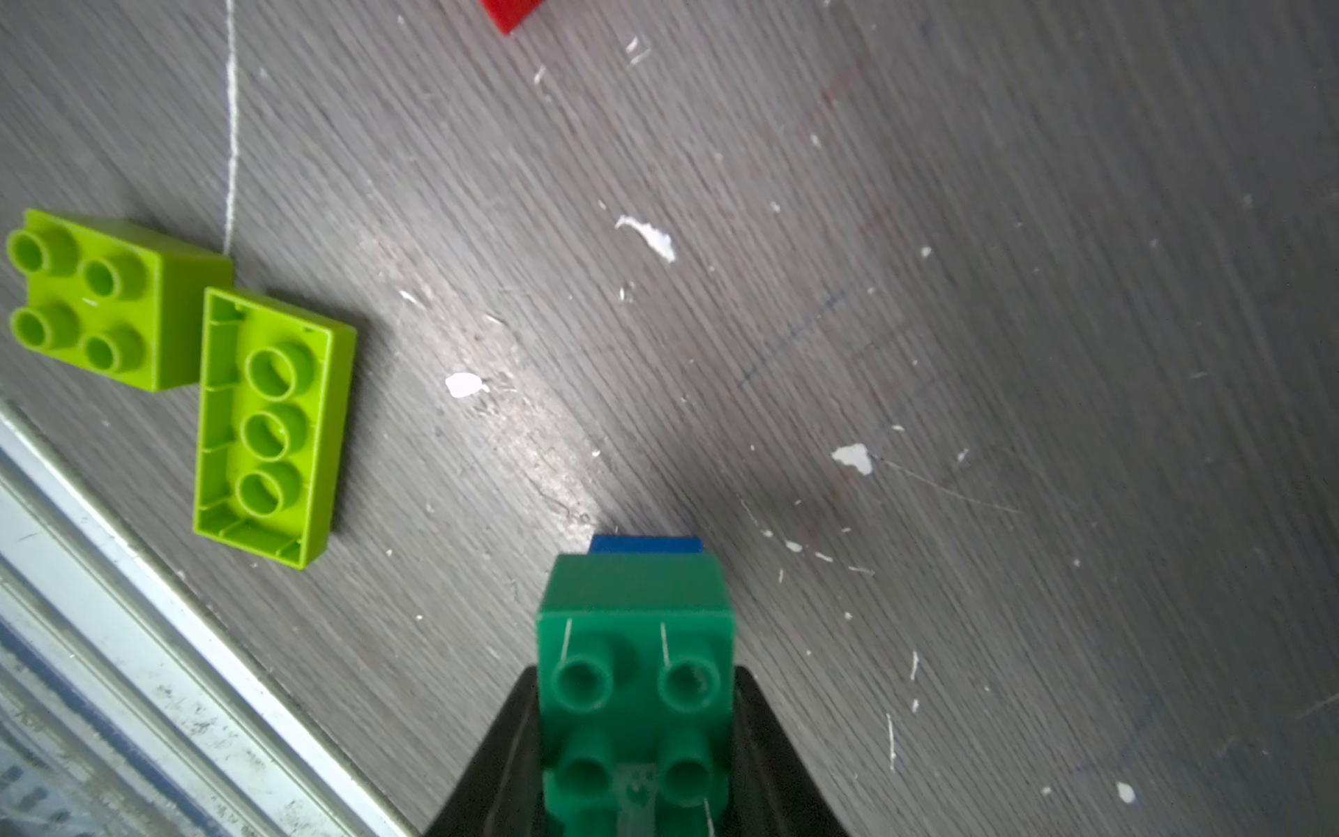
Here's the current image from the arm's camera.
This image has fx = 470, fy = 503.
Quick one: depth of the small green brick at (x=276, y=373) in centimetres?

12.2

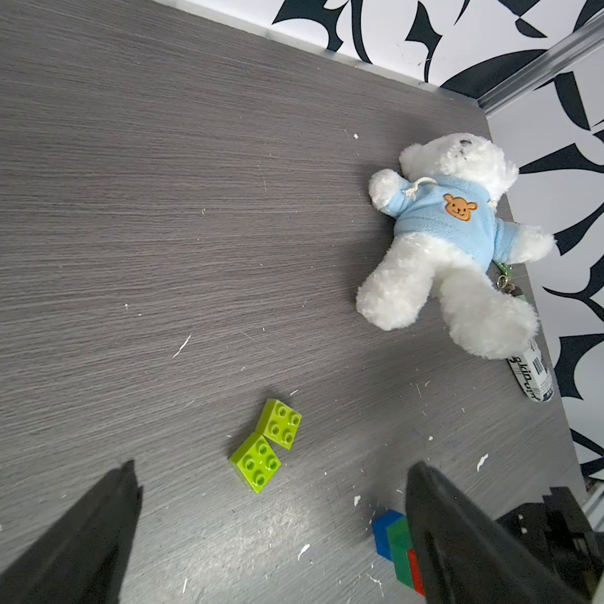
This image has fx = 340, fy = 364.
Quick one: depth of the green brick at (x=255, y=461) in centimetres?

29.1

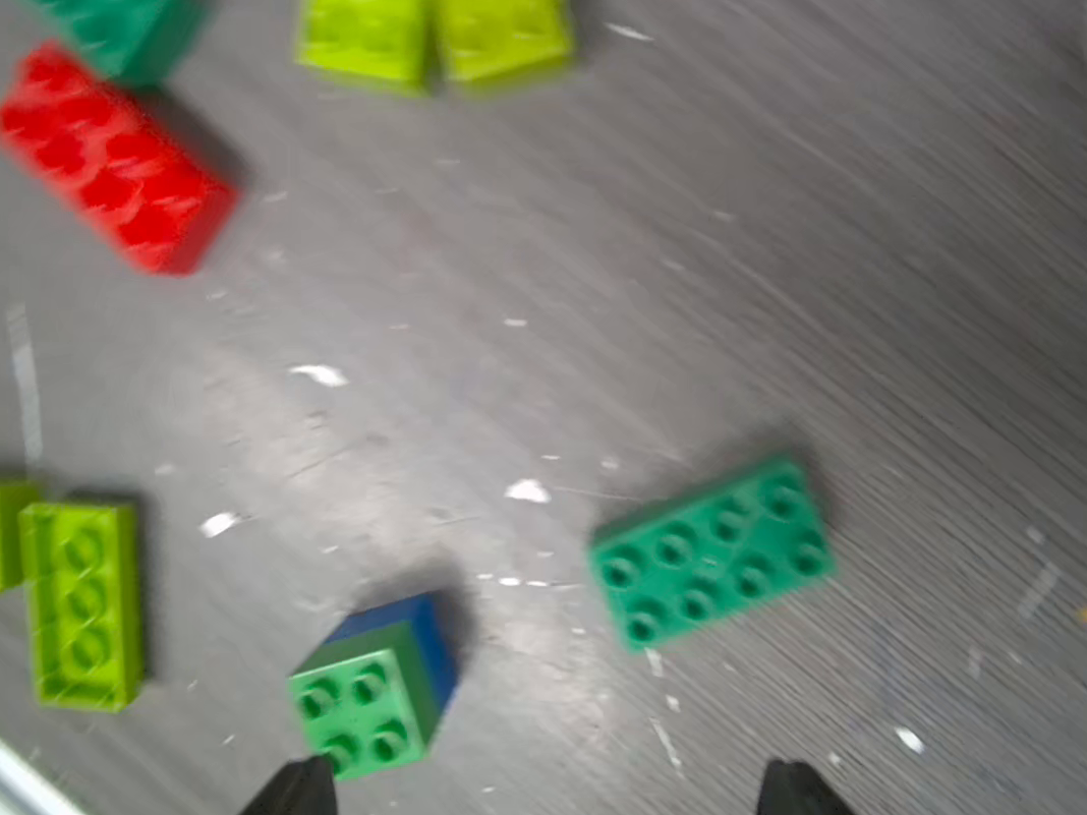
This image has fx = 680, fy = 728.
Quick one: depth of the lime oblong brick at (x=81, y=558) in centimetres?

23.0

